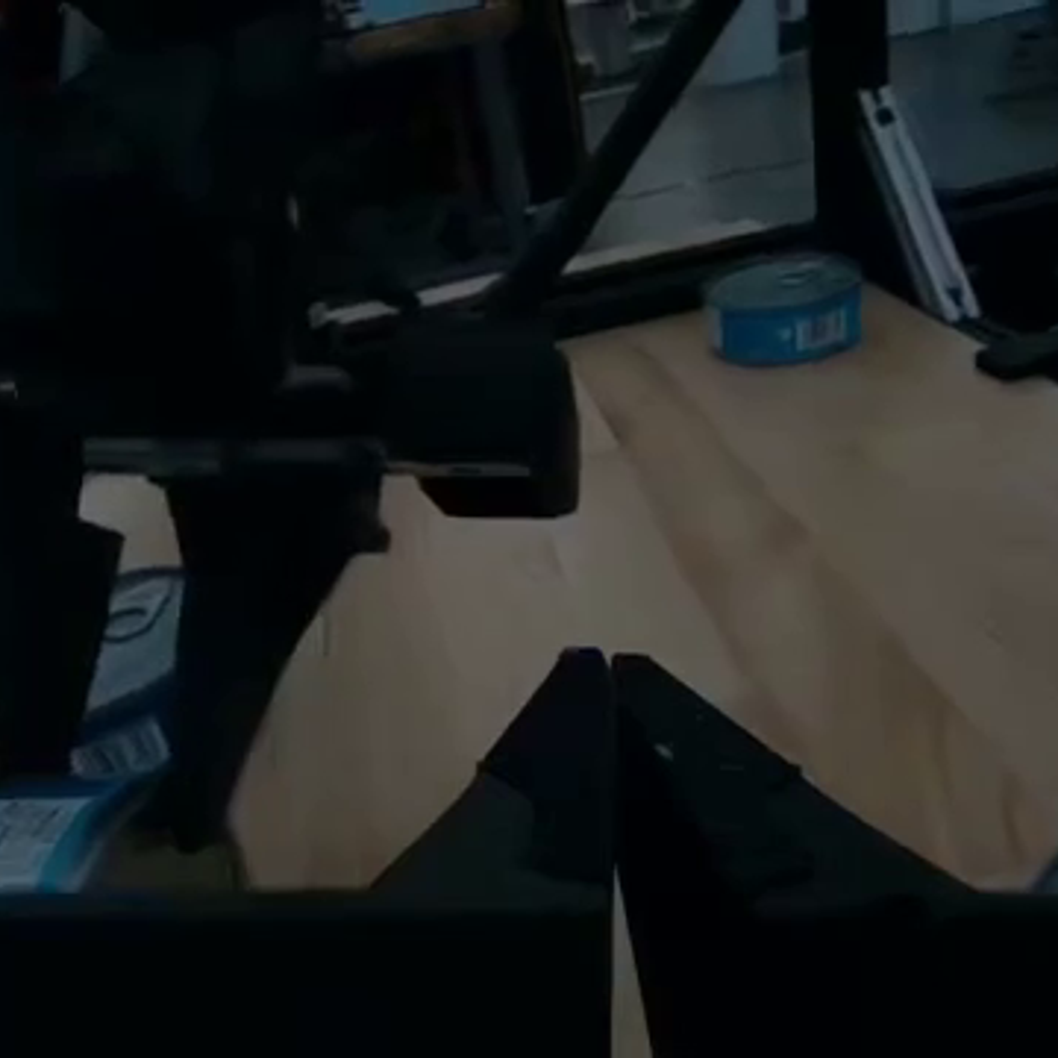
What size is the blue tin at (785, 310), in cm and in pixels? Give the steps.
Real size ≈ 7.7 cm
Opposite edges: (710, 321), (859, 300)
Size in the image = √((859 − 710)² + (321 − 300)²) = 150 px
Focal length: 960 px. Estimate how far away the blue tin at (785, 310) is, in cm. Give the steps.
Depth = focal length × real size ÷ size in the image = 960 × 7.7 ÷ 150 = 49.3 cm
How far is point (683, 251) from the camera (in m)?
0.641
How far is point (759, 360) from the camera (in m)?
0.505
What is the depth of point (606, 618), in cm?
33.6
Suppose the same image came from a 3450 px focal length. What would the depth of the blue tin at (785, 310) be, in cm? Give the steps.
Depth = focal length × real size ÷ size in the image = 3450 × 7.7 ÷ 150 = 177.1 cm
